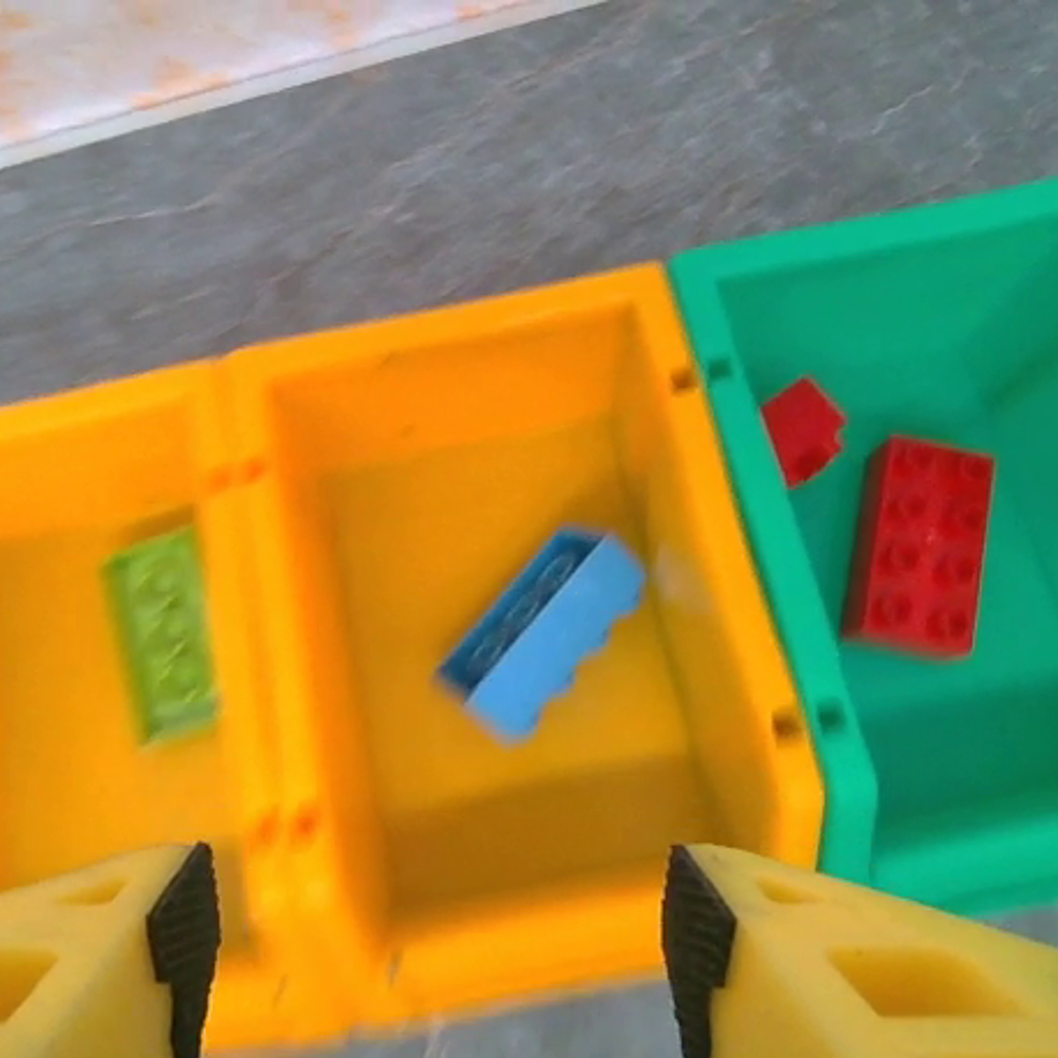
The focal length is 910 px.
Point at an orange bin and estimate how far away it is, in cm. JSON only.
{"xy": [419, 449], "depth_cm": 30.2}
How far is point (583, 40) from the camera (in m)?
0.352
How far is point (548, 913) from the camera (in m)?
0.232
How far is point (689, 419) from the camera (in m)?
0.226
